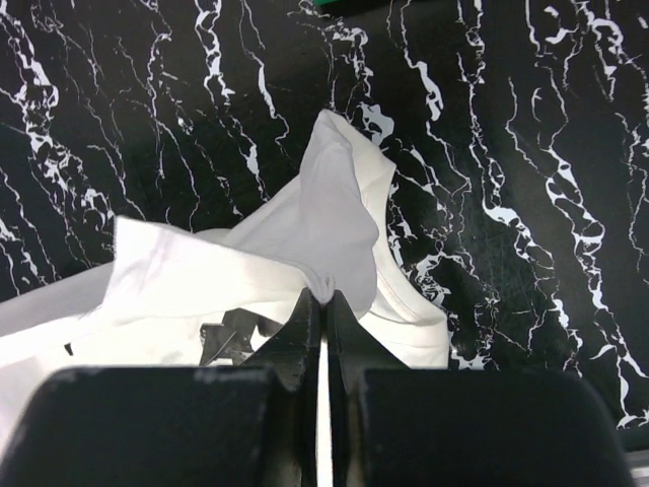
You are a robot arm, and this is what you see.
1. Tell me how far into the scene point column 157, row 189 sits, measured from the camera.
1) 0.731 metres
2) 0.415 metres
2
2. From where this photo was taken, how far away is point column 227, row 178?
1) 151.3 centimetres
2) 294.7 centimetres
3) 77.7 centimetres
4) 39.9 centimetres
4
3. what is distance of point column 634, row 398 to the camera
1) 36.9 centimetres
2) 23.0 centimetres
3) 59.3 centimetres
1
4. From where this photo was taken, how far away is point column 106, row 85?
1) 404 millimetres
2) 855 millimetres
1
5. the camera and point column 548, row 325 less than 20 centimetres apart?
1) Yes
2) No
2
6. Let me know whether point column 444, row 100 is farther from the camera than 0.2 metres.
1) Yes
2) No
1
